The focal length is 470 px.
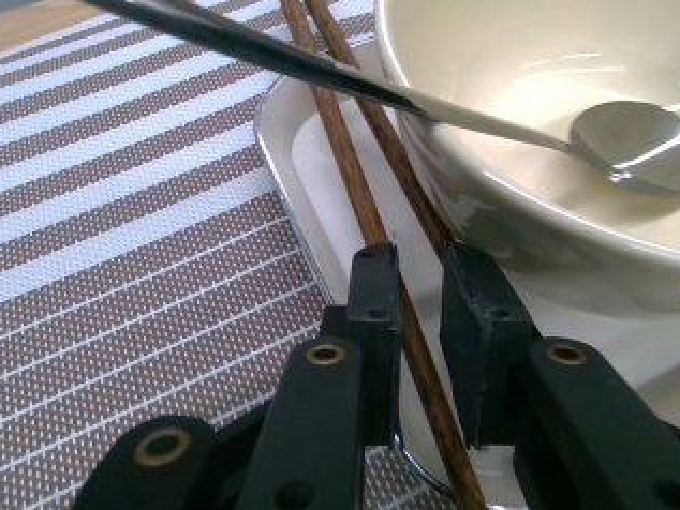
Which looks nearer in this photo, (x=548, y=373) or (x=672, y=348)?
(x=548, y=373)

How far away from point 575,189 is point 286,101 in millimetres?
100

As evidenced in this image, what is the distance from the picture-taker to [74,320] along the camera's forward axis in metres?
0.144

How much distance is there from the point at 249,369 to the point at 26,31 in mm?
225

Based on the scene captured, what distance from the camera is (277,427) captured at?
0.055 metres

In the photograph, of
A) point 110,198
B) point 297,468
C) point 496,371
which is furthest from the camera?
point 110,198

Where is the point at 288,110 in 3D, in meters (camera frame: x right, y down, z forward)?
(-0.018, -0.050, 0.163)

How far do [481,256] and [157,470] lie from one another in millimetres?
64

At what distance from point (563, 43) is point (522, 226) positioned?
0.305 ft

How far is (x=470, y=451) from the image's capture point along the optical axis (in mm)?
98

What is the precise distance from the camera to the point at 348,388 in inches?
2.36

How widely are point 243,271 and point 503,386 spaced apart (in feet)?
0.309

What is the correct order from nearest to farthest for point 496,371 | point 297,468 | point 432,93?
1. point 297,468
2. point 496,371
3. point 432,93

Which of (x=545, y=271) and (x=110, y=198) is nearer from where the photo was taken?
(x=545, y=271)

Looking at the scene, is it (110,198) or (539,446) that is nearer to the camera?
(539,446)

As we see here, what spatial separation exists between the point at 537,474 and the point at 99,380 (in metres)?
0.118

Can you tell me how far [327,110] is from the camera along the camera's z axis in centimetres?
16.3

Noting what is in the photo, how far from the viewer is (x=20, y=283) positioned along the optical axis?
0.153 metres

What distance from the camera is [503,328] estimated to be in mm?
69

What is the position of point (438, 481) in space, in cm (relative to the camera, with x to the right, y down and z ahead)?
(2.4, 5.4, 11.0)

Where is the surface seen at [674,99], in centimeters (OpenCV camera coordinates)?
(10.4, -4.8, 13.6)

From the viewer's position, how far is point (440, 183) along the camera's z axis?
0.086 meters

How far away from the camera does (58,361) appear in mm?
139
